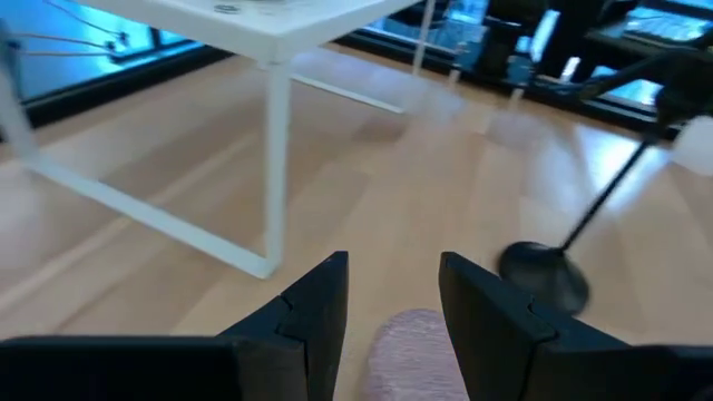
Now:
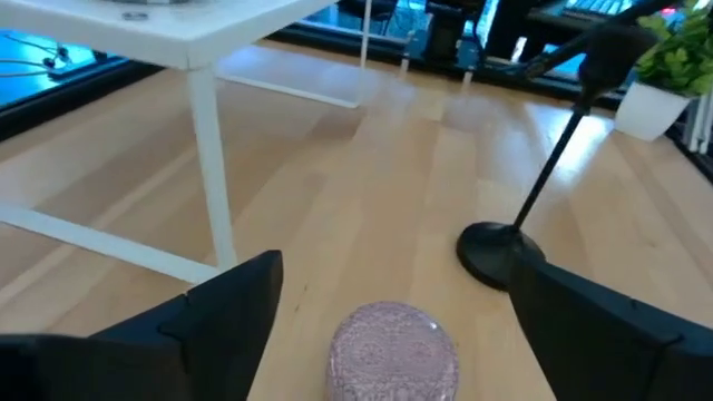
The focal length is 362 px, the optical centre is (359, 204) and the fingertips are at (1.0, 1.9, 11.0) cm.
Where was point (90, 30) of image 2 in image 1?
[183, 19]
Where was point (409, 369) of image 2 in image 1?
[447, 379]
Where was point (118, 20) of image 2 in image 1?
[211, 12]
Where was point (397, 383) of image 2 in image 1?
[436, 392]
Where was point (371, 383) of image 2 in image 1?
[410, 389]
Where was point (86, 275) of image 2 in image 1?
[140, 249]
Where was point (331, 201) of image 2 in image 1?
[374, 203]
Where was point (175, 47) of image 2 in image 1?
[262, 40]
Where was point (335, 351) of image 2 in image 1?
[376, 352]
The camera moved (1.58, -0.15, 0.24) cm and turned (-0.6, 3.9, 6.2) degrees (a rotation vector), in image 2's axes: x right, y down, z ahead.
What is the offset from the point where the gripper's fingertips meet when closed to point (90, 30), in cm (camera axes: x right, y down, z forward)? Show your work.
Same point in image 1: (183, 19)
Lens distortion: small
Without the rotation = (183, 19) rotated by (0.6, -3.9, -6.2) degrees = (130, 29)
Parallax in x = 130 - 90 = 40 px
Pixels from centre = 130 - 359 = -229 px
Depth = (focal length * move right - pixels from centre * move ahead) / parallax = (362 * 1.58 - (-229) * 0.24) / 40 = (571.96 - (-54.96)) / 40 = 626.92 / 40 = 15.7 cm
Right of the camera = (x - centre x) * depth / focal length = (90 - 359) * 15.7 / 362 = -11.7 cm
Down from the camera = (y - centre y) * depth / focal length = (30 - 204) * 15.7 / 362 = -7.5 cm
From the fingertips = (right, down, depth) - fingertips = (-11.7, -7.5, 15.7) - (1.0, 1.9, 11.0) = (-12.7, -9.4, 4.7) cm
Would closing now pinch that exact spot? no
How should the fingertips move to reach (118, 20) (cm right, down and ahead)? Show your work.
Same point in image 1: (211, 12)
Lens distortion: small
Without the rotation = (211, 12) rotated by (0.6, -3.9, -6.2) degrees = (159, 20)
Parallax in x = 159 - 118 = 41 px
Pixels from centre = 159 - 359 = -200 px
Depth = (focal length * move right - pixels from centre * move ahead) / parallax = (362 * 1.58 - (-200) * 0.24) / 41 = (571.96 - (-48)) / 41 = 619.96 / 41 = 15.1 cm
Right of the camera ≈ -10.2 cm
Down from the camera ≈ -7.8 cm
From the fingertips = (right, down, depth) - fingertips = (-10.2, -7.8, 15.1) - (1.0, 1.9, 11.0) = (-11.2, -9.7, 4.1) cm
Would closing now pinch that exact spot? no
